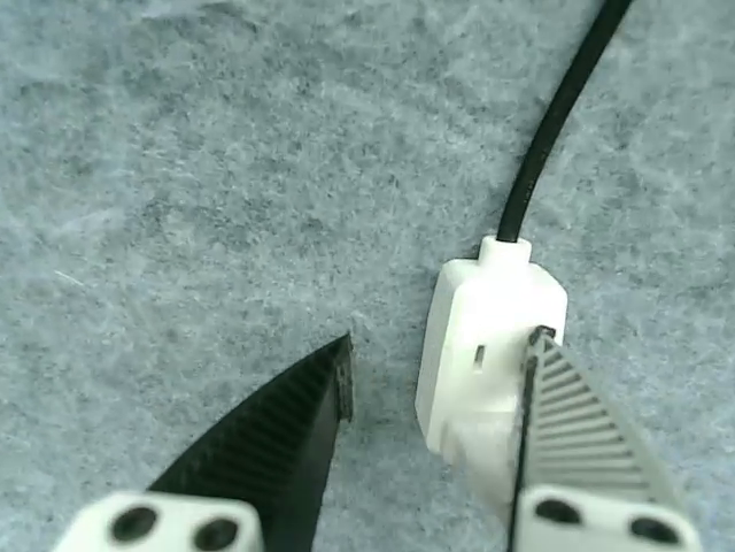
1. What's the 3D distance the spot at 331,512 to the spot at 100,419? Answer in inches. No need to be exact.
approximately 3in
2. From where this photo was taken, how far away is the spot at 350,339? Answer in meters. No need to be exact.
approximately 0.14m
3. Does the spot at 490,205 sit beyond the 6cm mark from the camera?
yep
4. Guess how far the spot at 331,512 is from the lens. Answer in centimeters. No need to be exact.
approximately 17cm
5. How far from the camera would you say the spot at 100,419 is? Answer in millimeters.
approximately 165mm
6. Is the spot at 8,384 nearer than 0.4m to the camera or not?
yep
